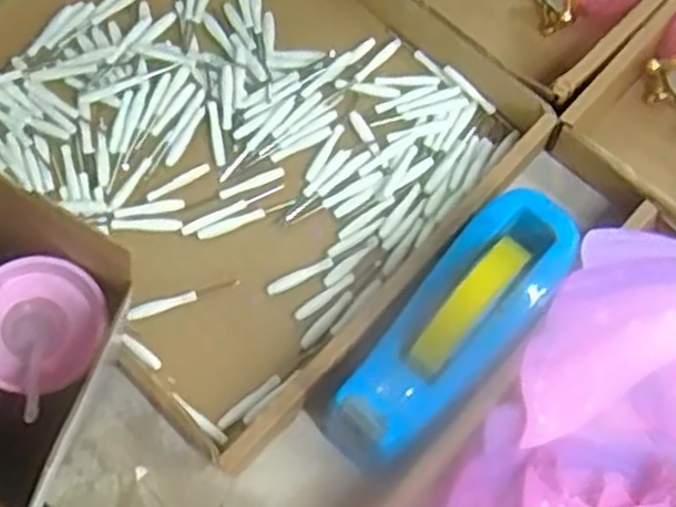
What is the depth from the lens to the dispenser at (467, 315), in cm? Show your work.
Edges: (556, 203), (349, 460)
True span across the line of sight: about 21.5 cm
Apparent span = sqrt((556 - 349)^2 + (460 - 203)^2) = 330 px
Focal length: about 860 px
Distance from the camera = focal length * true span / apparent span = 860 * 21.5 / 330 = 56.0 cm
